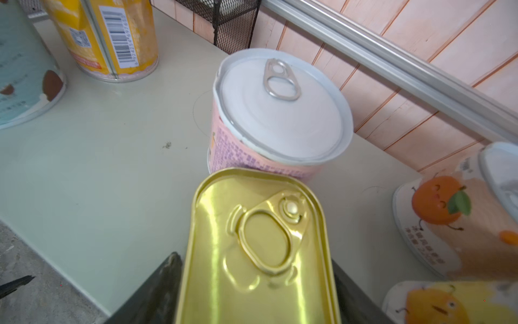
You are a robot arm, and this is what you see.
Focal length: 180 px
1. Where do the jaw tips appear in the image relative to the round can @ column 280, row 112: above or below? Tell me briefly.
The jaw tips appear below the round can @ column 280, row 112 in the image.
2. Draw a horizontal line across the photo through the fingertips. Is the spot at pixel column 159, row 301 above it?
No.
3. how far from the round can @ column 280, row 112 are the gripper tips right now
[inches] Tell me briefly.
About 2.9 inches.
